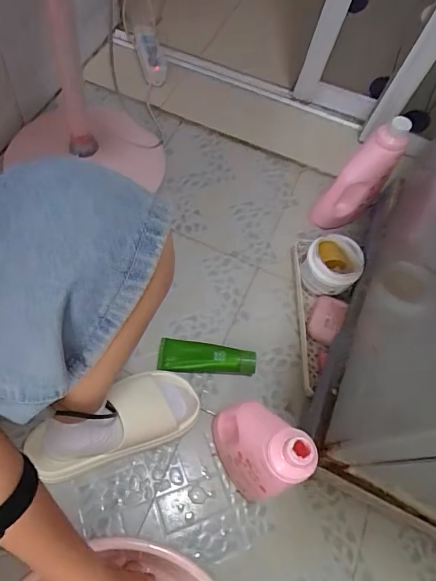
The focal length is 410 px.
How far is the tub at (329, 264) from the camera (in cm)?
76.5
